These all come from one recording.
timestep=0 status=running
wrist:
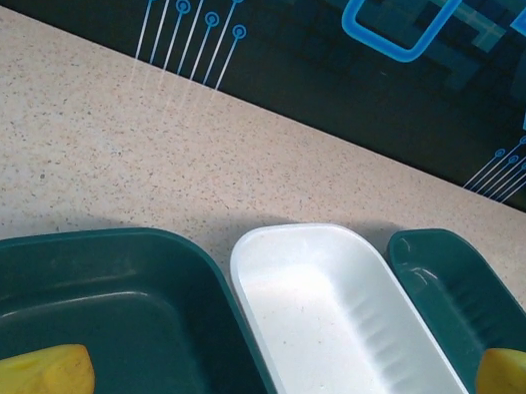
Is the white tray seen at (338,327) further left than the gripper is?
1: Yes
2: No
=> 2
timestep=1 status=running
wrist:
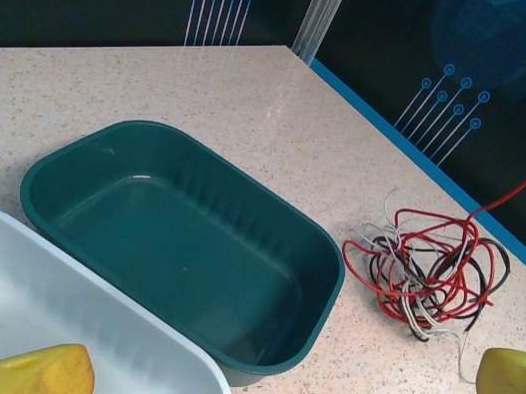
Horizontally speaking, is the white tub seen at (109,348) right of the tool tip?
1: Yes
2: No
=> 2
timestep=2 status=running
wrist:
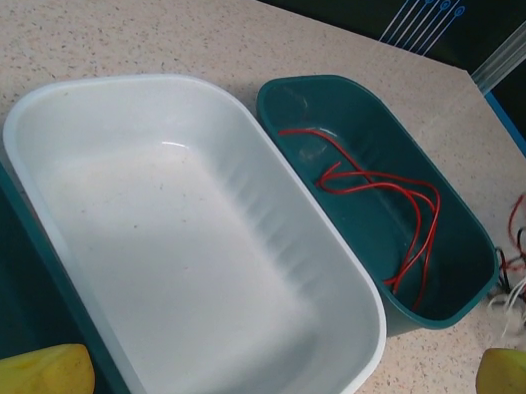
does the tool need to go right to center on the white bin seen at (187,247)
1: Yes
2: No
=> 2
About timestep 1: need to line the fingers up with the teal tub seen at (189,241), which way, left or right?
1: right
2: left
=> 2
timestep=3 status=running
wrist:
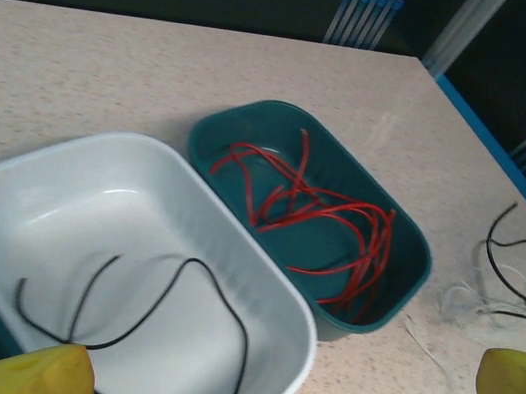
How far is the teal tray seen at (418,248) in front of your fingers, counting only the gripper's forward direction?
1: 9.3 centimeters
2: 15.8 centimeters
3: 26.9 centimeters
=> 3
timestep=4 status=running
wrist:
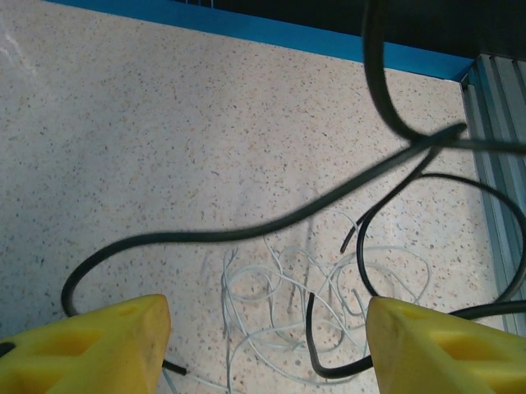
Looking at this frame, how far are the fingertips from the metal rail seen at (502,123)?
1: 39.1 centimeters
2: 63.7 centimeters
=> 1
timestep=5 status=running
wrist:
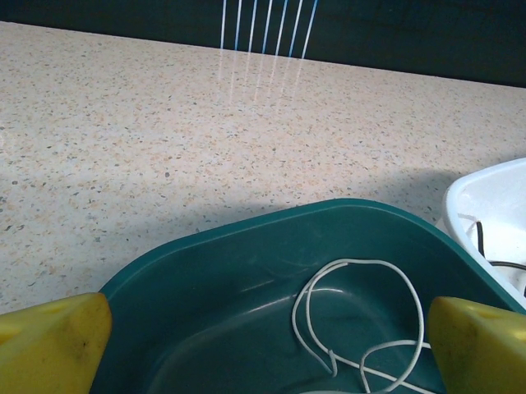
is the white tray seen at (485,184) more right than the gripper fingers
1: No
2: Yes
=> 2
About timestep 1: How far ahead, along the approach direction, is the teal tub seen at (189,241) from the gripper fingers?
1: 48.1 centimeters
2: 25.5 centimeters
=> 2
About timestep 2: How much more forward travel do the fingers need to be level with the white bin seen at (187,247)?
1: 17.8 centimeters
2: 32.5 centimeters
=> 1
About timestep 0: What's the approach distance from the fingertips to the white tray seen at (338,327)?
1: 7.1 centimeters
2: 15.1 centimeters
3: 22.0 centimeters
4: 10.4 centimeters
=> 3
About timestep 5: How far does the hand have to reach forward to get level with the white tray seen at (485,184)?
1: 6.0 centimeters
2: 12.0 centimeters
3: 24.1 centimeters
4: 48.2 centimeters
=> 2
